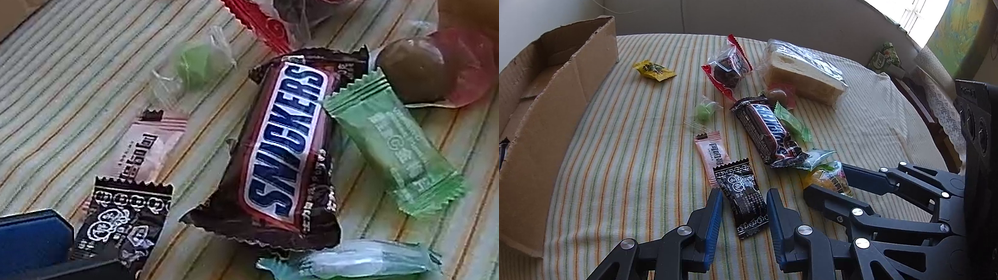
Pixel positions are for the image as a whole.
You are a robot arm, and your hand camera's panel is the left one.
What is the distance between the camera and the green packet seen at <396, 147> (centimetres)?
Estimated at 15.3cm.
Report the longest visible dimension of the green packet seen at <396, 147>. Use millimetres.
Around 48mm, longest side.
